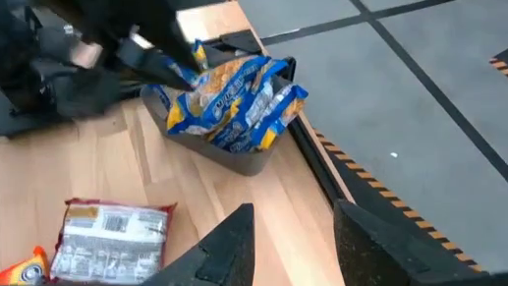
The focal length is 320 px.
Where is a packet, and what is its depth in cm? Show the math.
Position in the image: (114, 234)
Opposite edges: (59, 239), (164, 246)
Size in pixels = √((164 - 59)² + (246 - 239)²) = 105 px
True size ≈ 12.3 cm
Distance from the camera = focal length · true size / size in pixels = 320 · 12.3 / 105 = 37.5 cm
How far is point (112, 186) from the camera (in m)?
0.457
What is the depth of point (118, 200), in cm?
44.7
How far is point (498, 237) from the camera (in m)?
1.338
